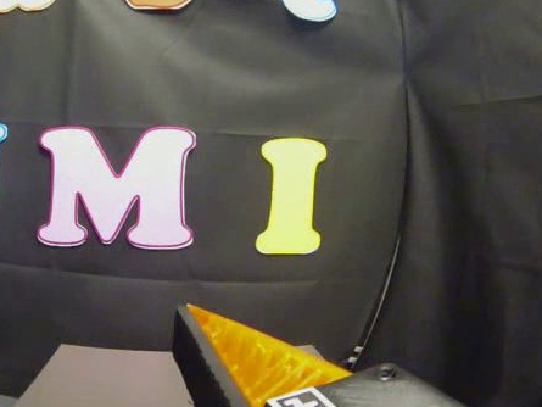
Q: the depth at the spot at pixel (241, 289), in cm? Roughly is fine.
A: 90 cm
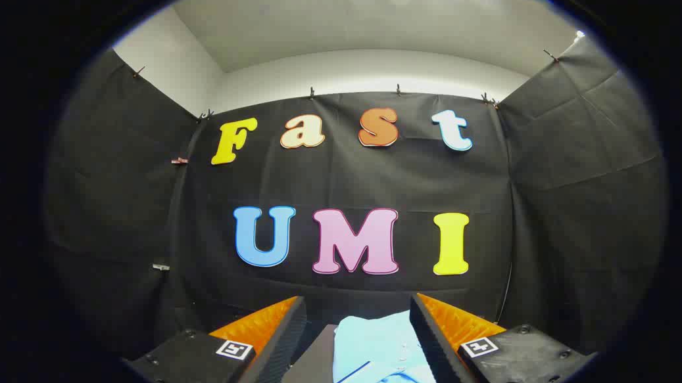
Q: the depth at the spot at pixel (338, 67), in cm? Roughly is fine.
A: 131 cm
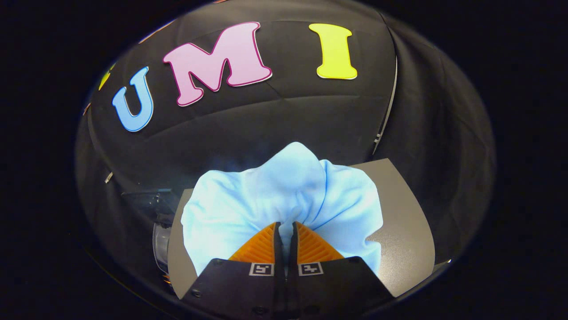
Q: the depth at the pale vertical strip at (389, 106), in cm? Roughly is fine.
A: 47 cm
